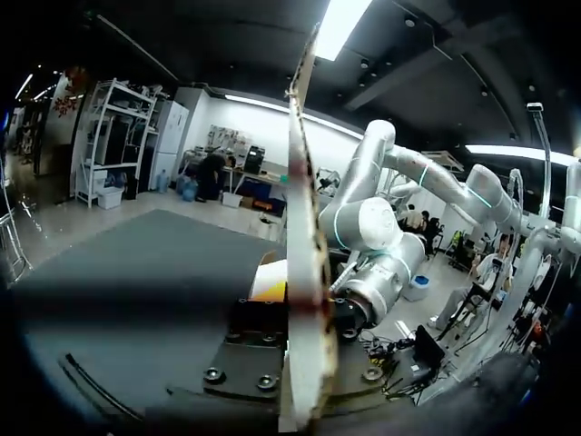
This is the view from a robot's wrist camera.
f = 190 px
[request] how far apart the spot at pixel <351, 298> and the spot at pixel <438, 152>
A) 4.4 feet
B) 8.4 feet
C) 16.1 feet
[reply] C)
[request] Depth reading at the spot at pixel <438, 152>?
A) 5.6 feet
B) 22.6 feet
C) 11.3 feet
[reply] C)
[request] I want to know how far the spot at pixel <183, 346> is from the camera.
A) 0.4 feet
B) 0.9 feet
C) 0.3 feet
D) 0.6 feet
[reply] D)
[request] Where along the depth axis is the spot at pixel <237, 195>, counting from the camera?
A) 9.3 feet
B) 13.0 feet
C) 18.3 feet
D) 6.6 feet
[reply] B)
[request] From the camera, how far is the spot at pixel <183, 339>?
A) 1.4 feet
B) 0.7 feet
[reply] B)
